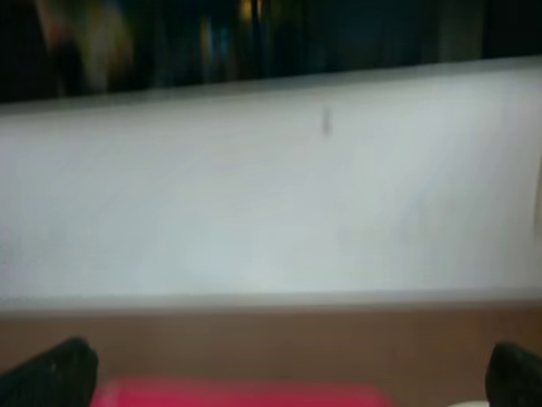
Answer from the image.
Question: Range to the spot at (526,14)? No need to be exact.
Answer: around 24 inches

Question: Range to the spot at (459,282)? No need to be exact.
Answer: around 29 inches

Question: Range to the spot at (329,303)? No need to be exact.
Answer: around 31 inches

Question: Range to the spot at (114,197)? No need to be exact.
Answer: around 30 inches

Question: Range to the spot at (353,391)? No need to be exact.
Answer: around 22 inches

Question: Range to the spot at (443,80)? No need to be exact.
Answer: around 25 inches

